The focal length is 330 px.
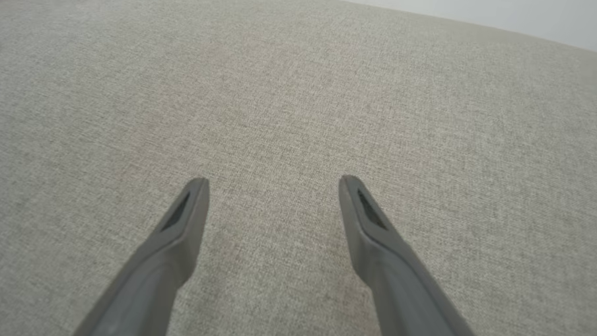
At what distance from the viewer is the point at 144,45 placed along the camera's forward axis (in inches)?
9.18

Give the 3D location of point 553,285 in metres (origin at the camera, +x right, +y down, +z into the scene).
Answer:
(0.101, 0.047, 0.127)

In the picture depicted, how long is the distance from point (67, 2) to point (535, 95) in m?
0.39

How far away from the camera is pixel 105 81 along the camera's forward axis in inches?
7.91

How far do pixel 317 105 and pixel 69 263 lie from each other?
147mm

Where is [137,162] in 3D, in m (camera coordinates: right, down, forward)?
(-0.082, -0.003, 0.160)

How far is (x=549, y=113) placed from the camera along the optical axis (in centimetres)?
20.3

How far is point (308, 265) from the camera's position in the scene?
12.9 cm

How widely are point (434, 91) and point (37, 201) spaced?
0.752 ft

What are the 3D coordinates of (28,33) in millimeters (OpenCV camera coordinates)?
(-213, -106, 242)

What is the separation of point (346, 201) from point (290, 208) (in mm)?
48

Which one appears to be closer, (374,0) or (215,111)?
(215,111)

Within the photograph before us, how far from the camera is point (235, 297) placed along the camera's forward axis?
4.75 inches

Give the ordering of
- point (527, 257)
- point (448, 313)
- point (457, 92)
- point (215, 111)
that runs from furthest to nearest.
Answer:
point (457, 92) > point (215, 111) > point (527, 257) > point (448, 313)

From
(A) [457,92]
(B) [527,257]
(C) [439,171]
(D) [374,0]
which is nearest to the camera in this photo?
(B) [527,257]

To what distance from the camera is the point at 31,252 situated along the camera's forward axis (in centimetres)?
12.9

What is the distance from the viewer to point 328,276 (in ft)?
0.41

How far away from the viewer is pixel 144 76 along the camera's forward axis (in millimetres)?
206

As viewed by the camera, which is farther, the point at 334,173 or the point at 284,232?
the point at 334,173

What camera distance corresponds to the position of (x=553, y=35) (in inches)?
18.66

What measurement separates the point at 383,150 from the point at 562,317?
10.0 centimetres

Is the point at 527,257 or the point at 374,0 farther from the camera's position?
the point at 374,0
